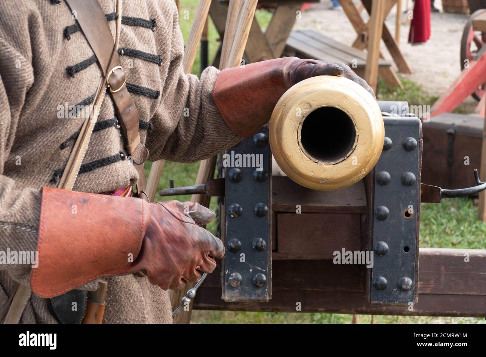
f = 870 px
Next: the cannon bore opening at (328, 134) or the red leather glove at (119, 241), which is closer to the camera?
The red leather glove.

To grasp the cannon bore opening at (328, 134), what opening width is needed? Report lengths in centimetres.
Roughly 8.1cm.

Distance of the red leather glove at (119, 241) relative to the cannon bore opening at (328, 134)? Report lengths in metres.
Roughly 0.380m.

